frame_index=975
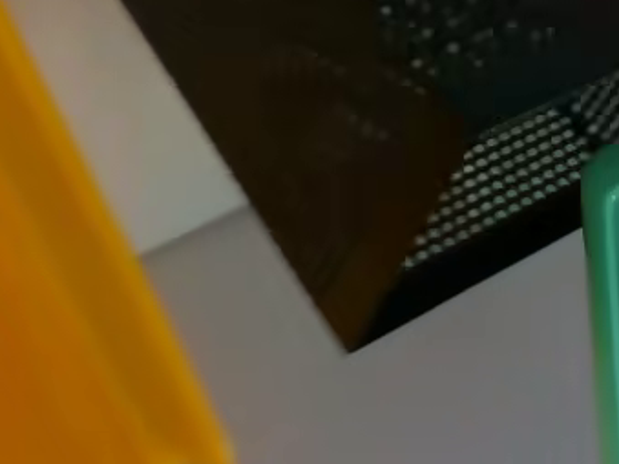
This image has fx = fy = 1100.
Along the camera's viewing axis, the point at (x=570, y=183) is 0.219 m out.
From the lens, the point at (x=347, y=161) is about 0.162 m away.
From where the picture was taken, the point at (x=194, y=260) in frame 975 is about 0.409 m away.
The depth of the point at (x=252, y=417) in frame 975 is 0.388 m.
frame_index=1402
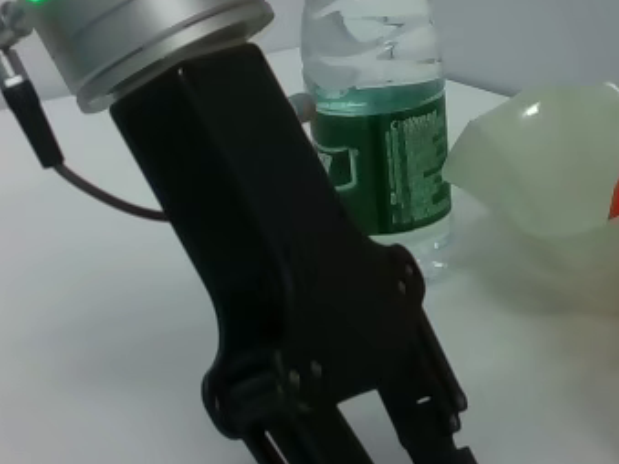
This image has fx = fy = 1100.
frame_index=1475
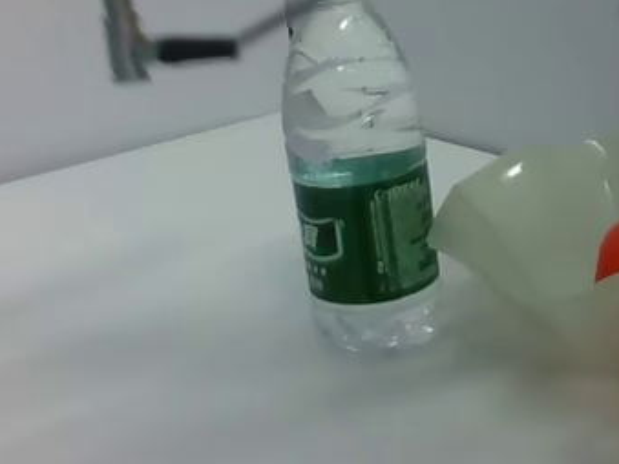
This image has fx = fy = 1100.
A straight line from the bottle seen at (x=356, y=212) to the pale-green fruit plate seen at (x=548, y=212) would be 0.129 m long.
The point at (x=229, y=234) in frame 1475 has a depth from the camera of 0.671 m.
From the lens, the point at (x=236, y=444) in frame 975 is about 0.383 m away.
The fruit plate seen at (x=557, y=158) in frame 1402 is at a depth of 0.534 m.
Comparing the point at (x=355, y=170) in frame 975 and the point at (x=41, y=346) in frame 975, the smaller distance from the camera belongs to the point at (x=355, y=170) in frame 975.
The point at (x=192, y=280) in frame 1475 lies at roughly 0.609 m from the camera.
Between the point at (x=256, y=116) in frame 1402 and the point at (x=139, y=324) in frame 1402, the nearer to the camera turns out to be the point at (x=256, y=116) in frame 1402.
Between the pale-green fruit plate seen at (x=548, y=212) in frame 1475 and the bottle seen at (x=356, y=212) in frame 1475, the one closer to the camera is the bottle.
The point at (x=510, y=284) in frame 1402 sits 0.476 m from the camera.
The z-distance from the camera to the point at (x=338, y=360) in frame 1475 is 0.490 m.
